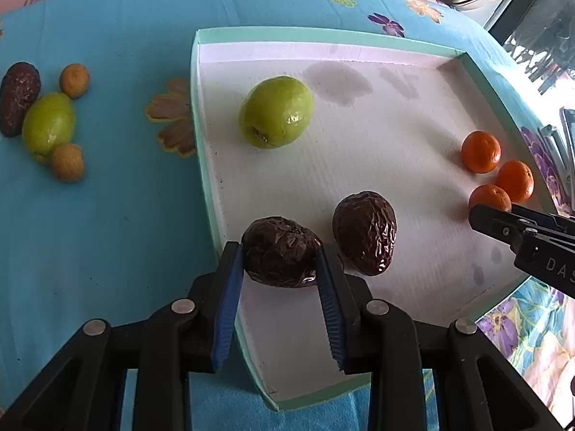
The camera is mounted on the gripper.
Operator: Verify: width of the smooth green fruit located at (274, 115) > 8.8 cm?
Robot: No.
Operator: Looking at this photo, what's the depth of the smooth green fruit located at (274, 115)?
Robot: 0.158 m.
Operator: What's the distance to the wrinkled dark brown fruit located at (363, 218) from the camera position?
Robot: 0.143 m.
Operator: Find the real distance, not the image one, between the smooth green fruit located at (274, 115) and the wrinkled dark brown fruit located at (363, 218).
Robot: 0.071 m.
